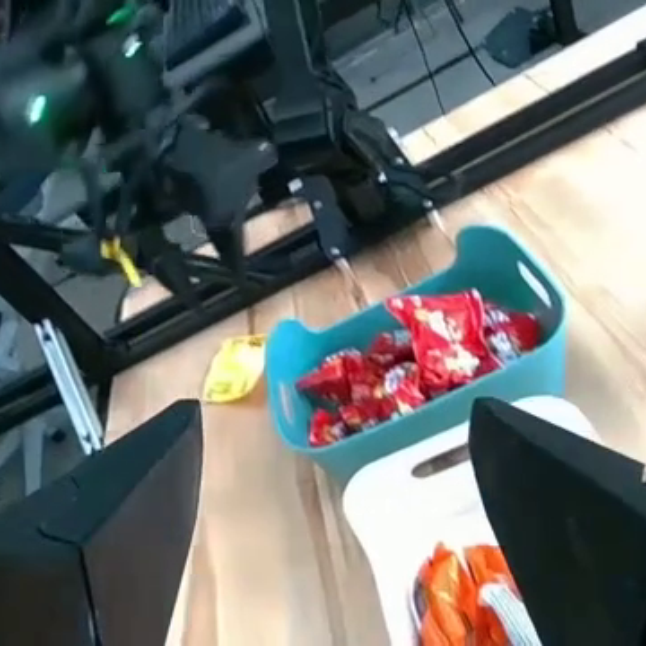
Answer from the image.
Question: Tell me whether the translucent teal plastic tray at x=496, y=268 is left or right of the end effector.
A. right
B. left
Answer: A.

Question: How far from the tips of my gripper is the white tray at x=408, y=512?
A. 13.2 centimeters
B. 58.2 centimeters
C. 27.7 centimeters
D. 122.4 centimeters
Answer: C.

